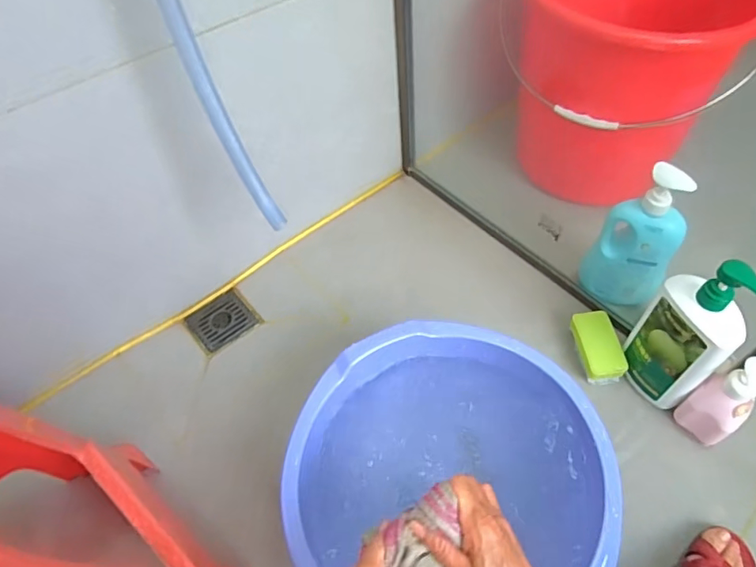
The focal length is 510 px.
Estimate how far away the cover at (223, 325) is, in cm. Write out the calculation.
Endpoints: (194, 340), (250, 304)
Actual size: about 10.9 cm
Size in pixels = sqrt((250 - 194)^2 + (340 - 304)^2) = 67 px
Depth = focal length * actual size / size in pixels = 510 * 10.9 / 67 = 83.0 cm
